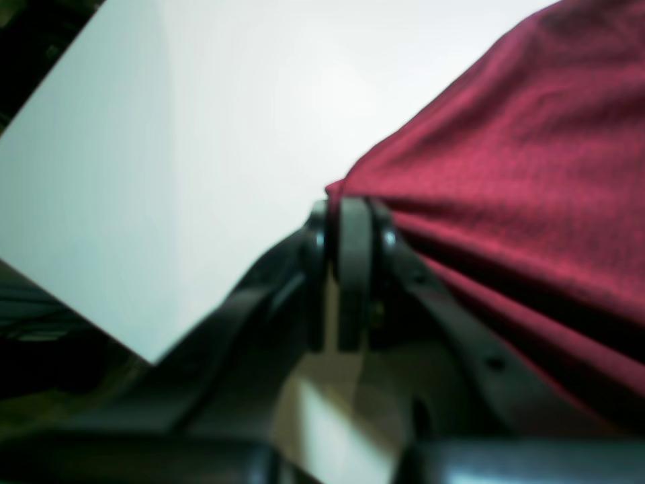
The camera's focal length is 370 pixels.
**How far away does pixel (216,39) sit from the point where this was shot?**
It's about 216 mm away.

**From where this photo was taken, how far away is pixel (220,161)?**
About 193 mm.

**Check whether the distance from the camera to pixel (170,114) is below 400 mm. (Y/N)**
Y

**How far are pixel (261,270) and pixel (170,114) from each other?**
Estimated: 156 mm.

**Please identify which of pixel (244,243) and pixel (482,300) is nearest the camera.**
Going with pixel (482,300).

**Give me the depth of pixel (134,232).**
Looks like 190 mm.

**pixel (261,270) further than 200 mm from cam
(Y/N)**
N

